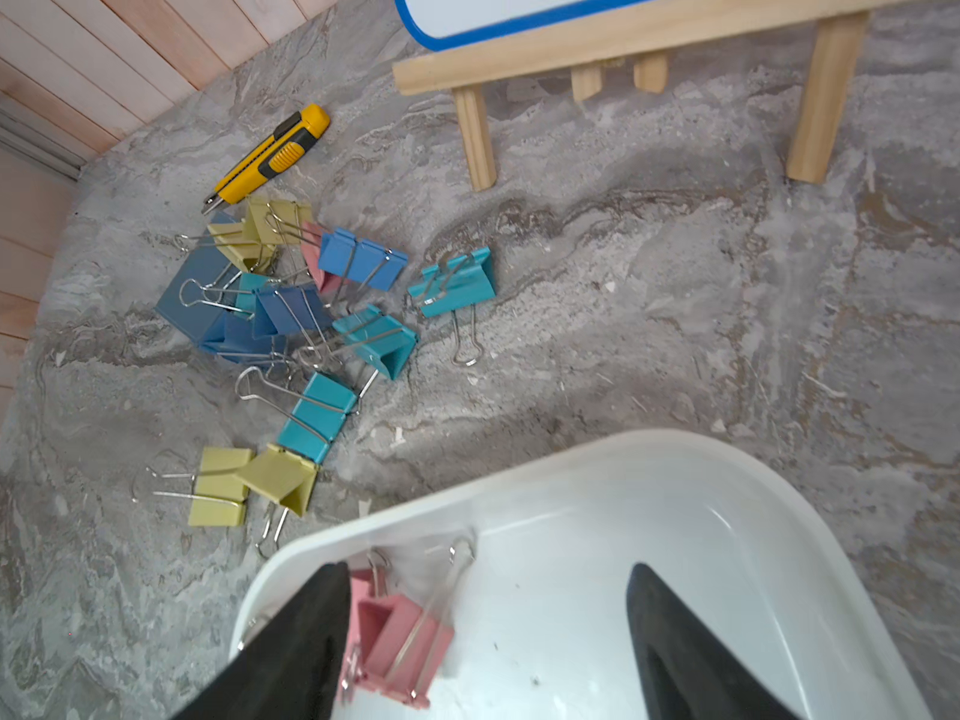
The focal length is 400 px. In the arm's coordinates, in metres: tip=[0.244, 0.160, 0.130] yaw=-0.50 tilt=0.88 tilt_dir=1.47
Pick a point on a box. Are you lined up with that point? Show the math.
Box: at (620, 530)
Going straight down, the gripper lands at: (592, 542)
Offset right in the image ≈ 0.014 m
Offset up in the image ≈ 0.005 m
Image right, in the arm's axes = (cos(yaw), sin(yaw)) = (cos(-0.50), sin(-0.50)) = (0.878, -0.479)
Image up, in the arm's axes = (-sin(yaw), cos(yaw)) = (0.479, 0.878)
Move = offset right × image right + offset up × image up = 0.014 × (0.878, -0.479) + 0.005 × (0.479, 0.878) = (0.015, -0.002) m
New position = tip + move = (0.244, 0.160) + (0.015, -0.002) = (0.259, 0.158) m
Distance to move = √(0.015² + (-0.002)²) = 0.015 m
Lined up (within 0.02 m)? 0.015 < 0.02, so yes
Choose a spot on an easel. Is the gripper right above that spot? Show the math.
Easel: at (476, 125)
Going straight down, the gripper lands at: (592, 542)
Offset right in the image ≈ -0.044 m
Offset up in the image ≈ 0.221 m
Image right, in the arm's axes = (cos(yaw), sin(yaw)) = (cos(-0.50), sin(-0.50)) = (0.878, -0.479)
Image up, in the arm's axes = (-sin(yaw), cos(yaw)) = (0.479, 0.878)
Move = offset right × image right + offset up × image up = -0.044 × (0.878, -0.479) + 0.221 × (0.479, 0.878) = (0.067, 0.215) m
New position = tip + move = (0.244, 0.160) + (0.067, 0.215) = (0.311, 0.375) m
Distance to move = √(0.067² + 0.215²) = 0.225 m
Lined up (within 0.02 m)? 0.225 ≥ 0.02, so no
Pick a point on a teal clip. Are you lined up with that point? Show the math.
Teal clip: at (455, 284)
Going straight down, the gripper lands at: (592, 542)
Offset right in the image ≈ -0.070 m
Offset up in the image ≈ 0.137 m
Image right, in the arm's axes = (cos(yaw), sin(yaw)) = (cos(-0.50), sin(-0.50)) = (0.878, -0.479)
Image up, in the arm's axes = (-sin(yaw), cos(yaw)) = (0.479, 0.878)
Move = offset right × image right + offset up × image up = -0.070 × (0.878, -0.479) + 0.137 × (0.479, 0.878) = (0.004, 0.154) m
New position = tip + move = (0.244, 0.160) + (0.004, 0.154) = (0.248, 0.314) m
Distance to move = √(0.004² + 0.154²) = 0.154 m
Lined up (within 0.02 m)? 0.154 ≥ 0.02, so no
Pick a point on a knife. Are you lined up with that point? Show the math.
Knife: at (271, 156)
Going straight down, the gripper lands at: (592, 542)
Offset right in the image ≈ -0.272 m
Offset up in the image ≈ 0.304 m
Image right, in the arm's axes = (cos(yaw), sin(yaw)) = (cos(-0.50), sin(-0.50)) = (0.878, -0.479)
Image up, in the arm's axes = (-sin(yaw), cos(yaw)) = (0.479, 0.878)
Move = offset right × image right + offset up × image up = -0.272 × (0.878, -0.479) + 0.304 × (0.479, 0.878) = (-0.093, 0.397) m
New position = tip + move = (0.244, 0.160) + (-0.093, 0.397) = (0.151, 0.557) m
Distance to move = √((-0.093)² + 0.397²) = 0.408 m
Lined up (within 0.02 m)? 0.408 ≥ 0.02, so no
